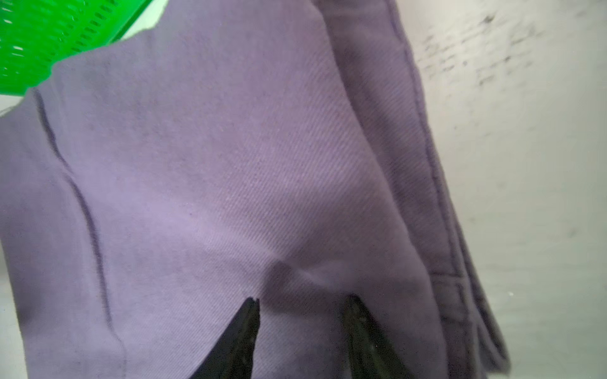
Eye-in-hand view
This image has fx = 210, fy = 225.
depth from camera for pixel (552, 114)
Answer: about 8.3 centimeters
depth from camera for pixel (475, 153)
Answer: about 9.1 centimeters
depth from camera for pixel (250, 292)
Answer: about 11.0 centimeters
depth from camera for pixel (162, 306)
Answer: about 11.7 centimeters
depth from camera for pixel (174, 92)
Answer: about 10.8 centimeters
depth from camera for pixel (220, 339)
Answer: about 6.9 centimeters
